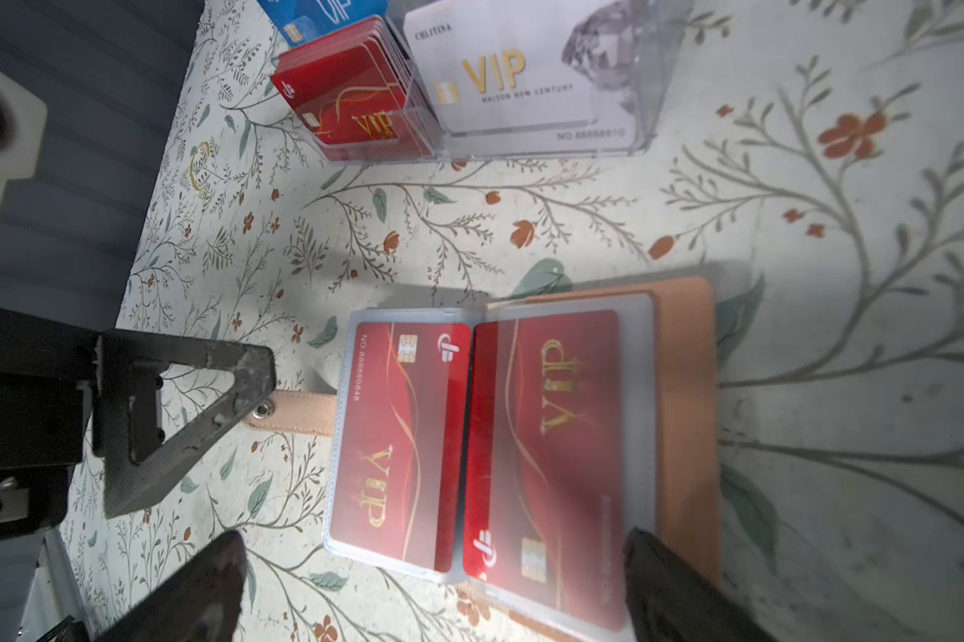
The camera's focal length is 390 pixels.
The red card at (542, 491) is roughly 0.052 m across.
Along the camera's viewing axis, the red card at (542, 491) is 0.121 m out.
